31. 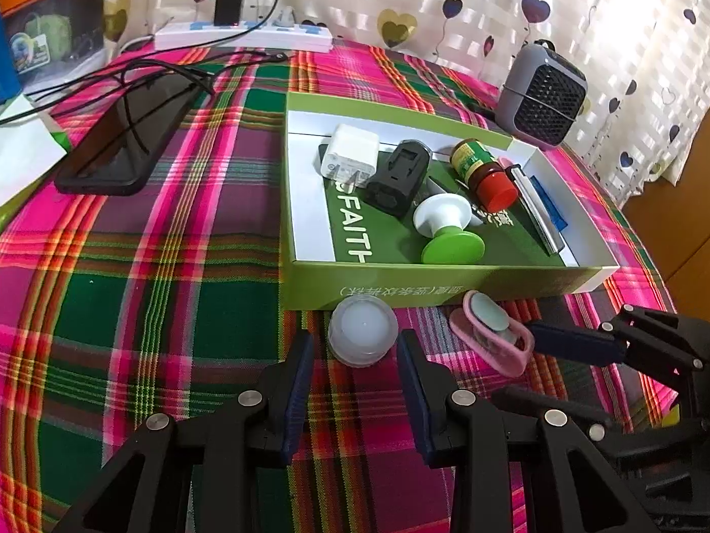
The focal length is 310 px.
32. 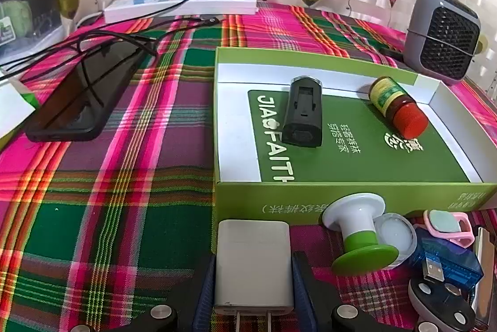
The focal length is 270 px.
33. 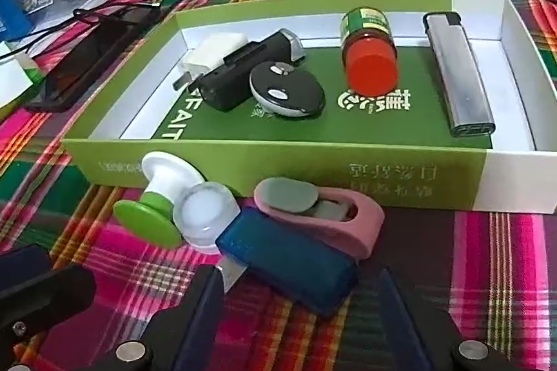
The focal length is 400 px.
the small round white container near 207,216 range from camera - 16 cm
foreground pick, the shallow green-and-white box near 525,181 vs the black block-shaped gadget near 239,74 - The shallow green-and-white box
